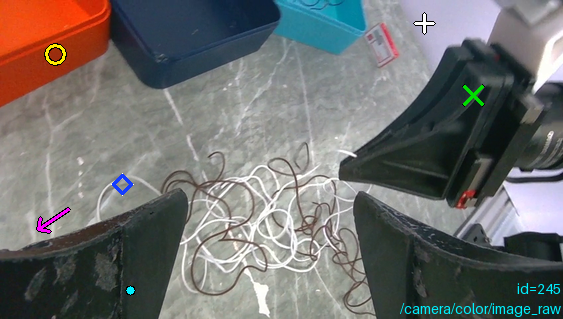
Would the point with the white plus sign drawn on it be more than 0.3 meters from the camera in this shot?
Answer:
Yes
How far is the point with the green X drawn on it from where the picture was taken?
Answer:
Around 0.161 meters
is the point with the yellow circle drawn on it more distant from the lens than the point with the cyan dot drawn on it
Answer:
Yes
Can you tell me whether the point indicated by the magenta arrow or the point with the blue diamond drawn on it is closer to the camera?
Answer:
The point indicated by the magenta arrow
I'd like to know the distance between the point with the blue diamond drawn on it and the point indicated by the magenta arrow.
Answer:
Around 0.069 meters
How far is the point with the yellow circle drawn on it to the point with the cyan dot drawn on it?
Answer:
Around 0.238 meters
